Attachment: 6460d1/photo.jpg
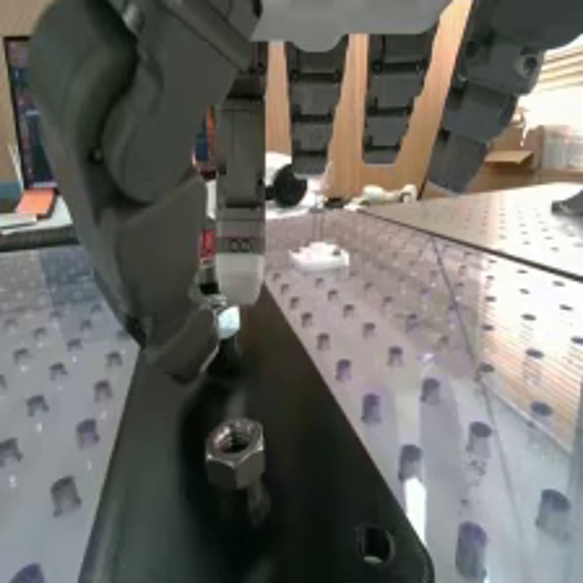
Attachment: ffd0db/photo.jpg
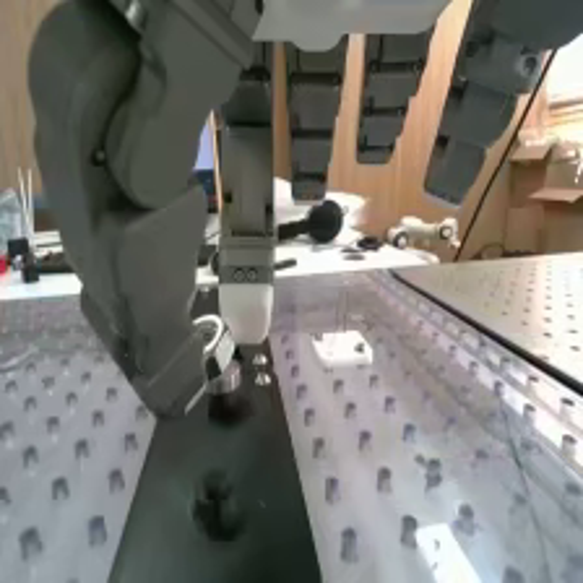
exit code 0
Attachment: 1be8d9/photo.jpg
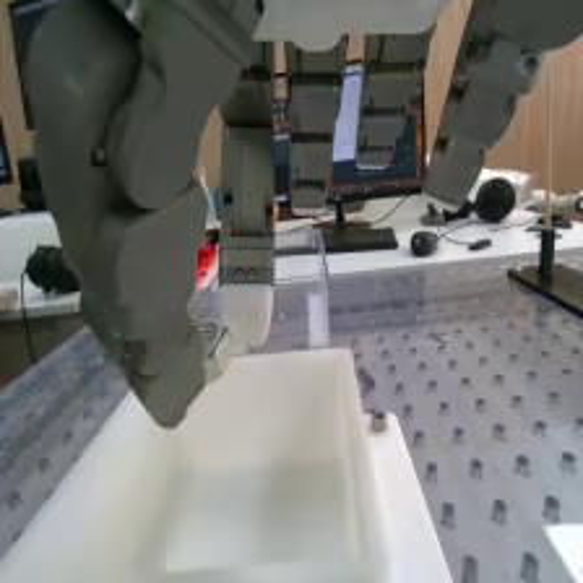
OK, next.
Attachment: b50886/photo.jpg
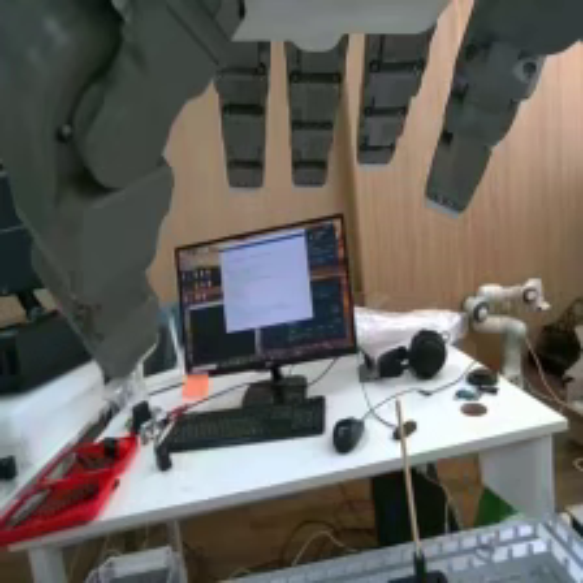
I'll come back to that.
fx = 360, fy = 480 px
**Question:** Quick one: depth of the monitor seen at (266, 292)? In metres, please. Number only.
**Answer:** 1.105

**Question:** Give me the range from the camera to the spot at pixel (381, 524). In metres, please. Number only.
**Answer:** 1.356

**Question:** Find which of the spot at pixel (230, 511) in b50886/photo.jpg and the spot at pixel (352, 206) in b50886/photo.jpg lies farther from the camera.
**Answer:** spot at pixel (352, 206) in b50886/photo.jpg

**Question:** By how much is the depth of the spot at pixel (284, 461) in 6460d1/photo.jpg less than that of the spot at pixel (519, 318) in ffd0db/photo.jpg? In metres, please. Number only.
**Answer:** 0.232

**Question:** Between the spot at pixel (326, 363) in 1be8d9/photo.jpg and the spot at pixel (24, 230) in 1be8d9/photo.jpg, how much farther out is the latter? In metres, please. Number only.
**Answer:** 0.933

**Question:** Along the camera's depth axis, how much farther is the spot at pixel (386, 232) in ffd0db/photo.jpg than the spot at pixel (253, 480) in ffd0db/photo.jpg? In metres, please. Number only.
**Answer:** 2.573

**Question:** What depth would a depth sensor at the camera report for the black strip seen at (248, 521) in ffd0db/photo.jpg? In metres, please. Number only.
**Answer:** 0.133

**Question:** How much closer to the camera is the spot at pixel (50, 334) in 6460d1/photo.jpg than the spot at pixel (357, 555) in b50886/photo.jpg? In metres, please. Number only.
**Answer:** 0.256

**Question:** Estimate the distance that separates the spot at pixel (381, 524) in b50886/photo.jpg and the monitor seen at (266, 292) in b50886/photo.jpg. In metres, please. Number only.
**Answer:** 0.828

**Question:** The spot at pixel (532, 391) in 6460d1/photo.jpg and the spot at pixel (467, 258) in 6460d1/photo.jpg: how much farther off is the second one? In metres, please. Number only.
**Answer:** 0.143

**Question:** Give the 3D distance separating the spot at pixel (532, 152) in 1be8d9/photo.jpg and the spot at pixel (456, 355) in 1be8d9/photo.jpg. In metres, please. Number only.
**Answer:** 2.794

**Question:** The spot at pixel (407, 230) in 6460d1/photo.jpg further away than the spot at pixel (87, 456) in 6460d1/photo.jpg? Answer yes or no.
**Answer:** Yes.

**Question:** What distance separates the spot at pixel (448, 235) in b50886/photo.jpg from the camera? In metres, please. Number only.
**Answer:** 2.576

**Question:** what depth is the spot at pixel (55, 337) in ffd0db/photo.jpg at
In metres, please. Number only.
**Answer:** 0.323

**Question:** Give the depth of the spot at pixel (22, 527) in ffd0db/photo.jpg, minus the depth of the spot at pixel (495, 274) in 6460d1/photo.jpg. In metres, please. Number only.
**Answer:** -0.089

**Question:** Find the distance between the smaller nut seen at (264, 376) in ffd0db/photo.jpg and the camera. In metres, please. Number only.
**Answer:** 0.229

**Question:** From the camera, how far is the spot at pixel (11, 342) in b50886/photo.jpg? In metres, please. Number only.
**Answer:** 1.022

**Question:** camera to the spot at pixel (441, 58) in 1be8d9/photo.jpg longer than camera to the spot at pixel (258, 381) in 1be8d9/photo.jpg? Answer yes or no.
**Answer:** Yes.

